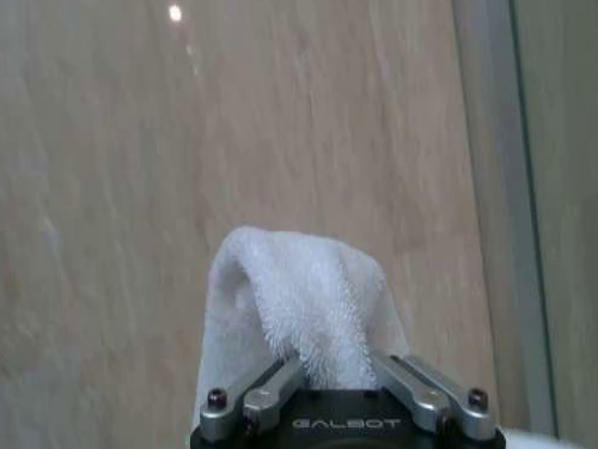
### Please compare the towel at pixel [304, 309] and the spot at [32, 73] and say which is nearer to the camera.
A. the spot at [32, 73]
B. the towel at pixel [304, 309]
B

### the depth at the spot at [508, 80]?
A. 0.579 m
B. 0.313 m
B

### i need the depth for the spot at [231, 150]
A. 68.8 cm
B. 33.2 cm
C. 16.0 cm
B

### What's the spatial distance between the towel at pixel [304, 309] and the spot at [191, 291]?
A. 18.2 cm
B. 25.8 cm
A

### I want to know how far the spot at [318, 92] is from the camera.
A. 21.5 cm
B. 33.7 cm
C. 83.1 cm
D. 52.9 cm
B

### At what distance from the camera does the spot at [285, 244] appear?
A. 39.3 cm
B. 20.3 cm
B

